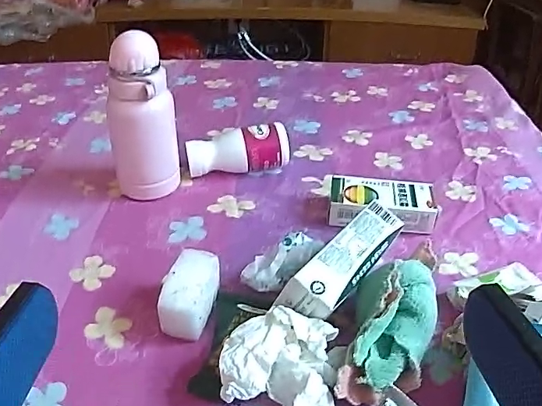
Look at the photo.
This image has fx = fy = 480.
Scanning the image left to right, which of the white tissue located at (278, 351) or the white sponge block located at (190, 284) would the arm reach last?

the white tissue

Which arrow key, left or right, moves a cursor on this image from the white sponge block located at (190, 284) toward the white tissue?

right

Which of the white sponge block located at (190, 284) or the white tissue leaves more empty space between itself and the bottom of the image?

the white sponge block

Which of the white tissue or the white sponge block located at (190, 284) has the larger y coordinate if y increases upward in the image?

the white sponge block

